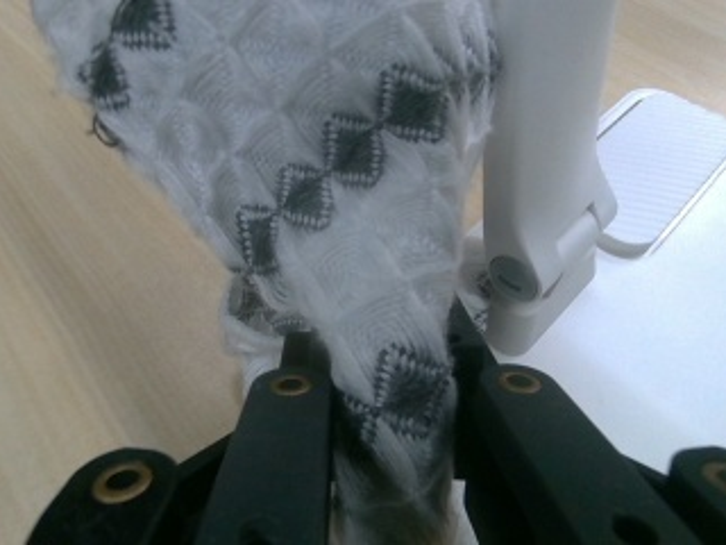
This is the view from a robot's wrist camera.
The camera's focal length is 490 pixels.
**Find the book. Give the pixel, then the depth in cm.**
Not in this picture.

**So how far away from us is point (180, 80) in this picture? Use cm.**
7 centimeters.

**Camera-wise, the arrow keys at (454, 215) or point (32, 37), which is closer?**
Arrow keys not visible.

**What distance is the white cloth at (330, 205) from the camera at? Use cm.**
7 centimeters.

